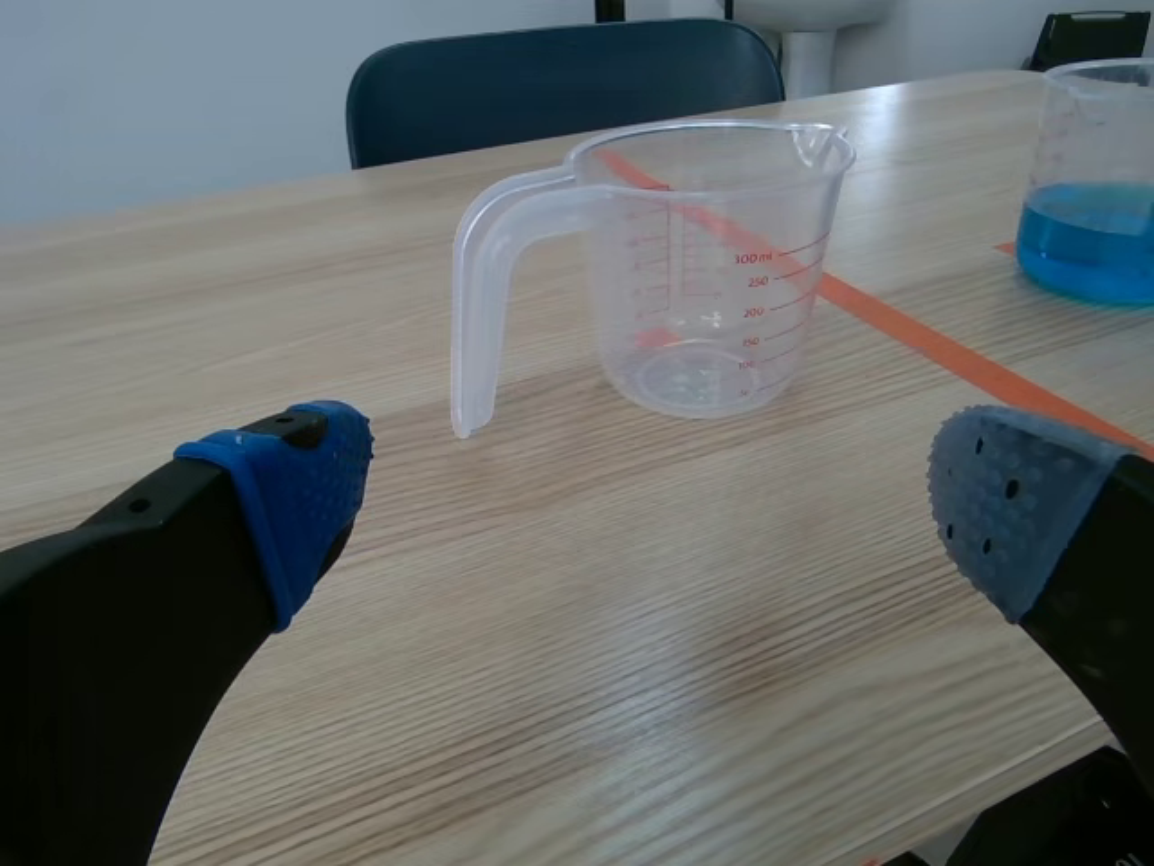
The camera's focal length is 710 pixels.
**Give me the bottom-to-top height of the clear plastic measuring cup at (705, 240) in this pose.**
It's 86 mm tall.

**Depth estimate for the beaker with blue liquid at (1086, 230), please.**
I'd say 297 mm.

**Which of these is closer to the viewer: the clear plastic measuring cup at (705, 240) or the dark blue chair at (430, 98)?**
The clear plastic measuring cup.

